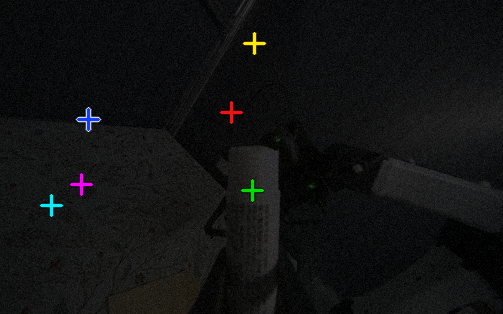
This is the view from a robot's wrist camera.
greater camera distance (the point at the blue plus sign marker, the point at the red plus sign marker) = point at the red plus sign marker
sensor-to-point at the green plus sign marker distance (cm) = 7.2
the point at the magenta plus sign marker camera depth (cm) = 33.8
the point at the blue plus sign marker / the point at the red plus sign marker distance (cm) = 43.6
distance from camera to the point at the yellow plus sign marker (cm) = 65.2
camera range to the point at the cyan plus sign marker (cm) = 28.3
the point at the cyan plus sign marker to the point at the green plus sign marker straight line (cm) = 39.0
